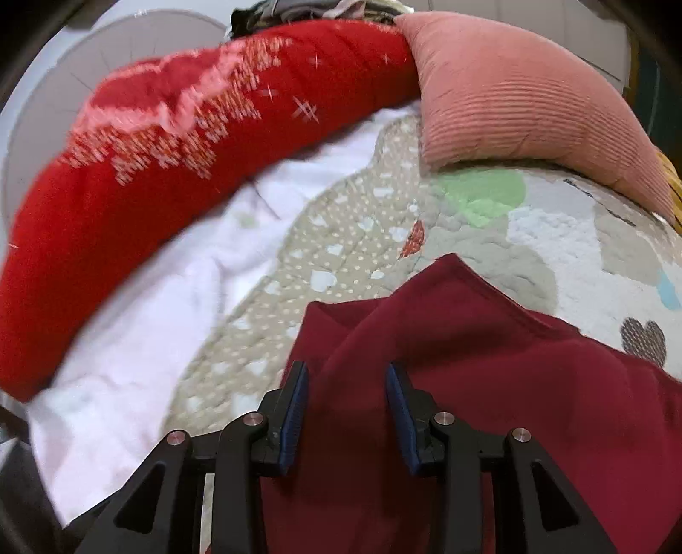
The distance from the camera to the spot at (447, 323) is 12 centimeters.
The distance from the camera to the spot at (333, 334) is 13 centimeters.
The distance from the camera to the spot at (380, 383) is 11 centimeters.
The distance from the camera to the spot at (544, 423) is 10 centimeters.
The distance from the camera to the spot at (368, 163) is 24 centimeters.
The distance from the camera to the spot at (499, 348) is 12 centimeters.
